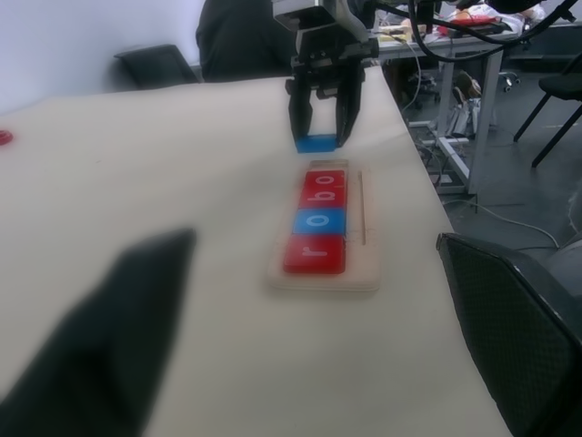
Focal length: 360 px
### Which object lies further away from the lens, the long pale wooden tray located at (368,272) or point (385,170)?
point (385,170)

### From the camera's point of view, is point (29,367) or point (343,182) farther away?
point (343,182)

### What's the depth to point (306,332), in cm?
17

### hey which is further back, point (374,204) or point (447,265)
point (374,204)

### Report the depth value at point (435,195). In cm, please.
26

